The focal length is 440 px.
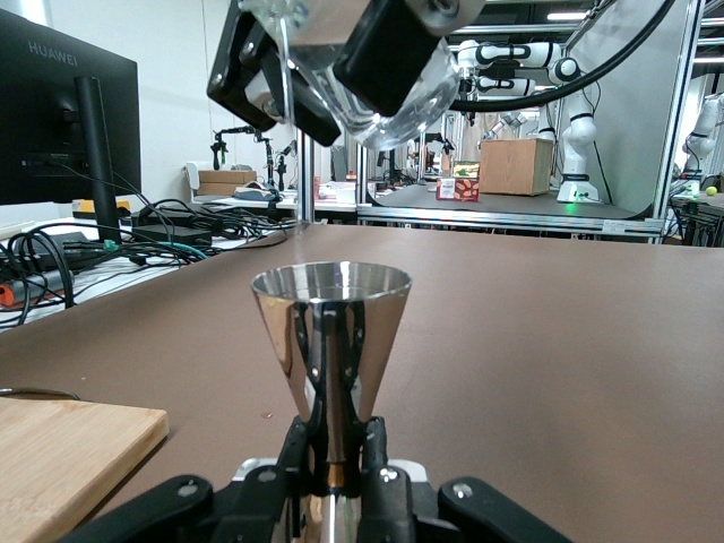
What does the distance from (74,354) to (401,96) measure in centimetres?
40.2

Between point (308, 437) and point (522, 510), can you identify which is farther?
point (308, 437)

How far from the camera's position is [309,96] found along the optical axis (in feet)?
0.94

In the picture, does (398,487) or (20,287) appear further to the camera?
(20,287)

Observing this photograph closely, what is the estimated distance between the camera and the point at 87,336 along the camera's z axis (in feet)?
1.55

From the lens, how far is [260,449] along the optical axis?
29.6 centimetres

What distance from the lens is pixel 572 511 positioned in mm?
248

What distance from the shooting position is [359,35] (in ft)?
0.70

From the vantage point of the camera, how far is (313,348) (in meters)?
0.11

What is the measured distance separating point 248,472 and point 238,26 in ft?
0.91

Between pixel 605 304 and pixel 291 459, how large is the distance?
620 millimetres

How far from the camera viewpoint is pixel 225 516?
9.4cm

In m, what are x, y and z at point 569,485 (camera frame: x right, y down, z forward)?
(0.126, 0.130, 0.269)

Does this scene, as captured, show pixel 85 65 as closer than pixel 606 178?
Yes

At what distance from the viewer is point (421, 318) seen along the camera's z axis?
0.56 m

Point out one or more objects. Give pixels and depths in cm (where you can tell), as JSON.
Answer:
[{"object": "steel cone-shaped jigger", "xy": [329, 328], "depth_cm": 11.0}, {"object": "beaker", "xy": [425, 100]}]

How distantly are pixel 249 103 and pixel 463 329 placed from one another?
0.34 metres

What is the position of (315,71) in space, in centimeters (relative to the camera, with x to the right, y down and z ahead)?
(-2.9, -11.7, 25.0)
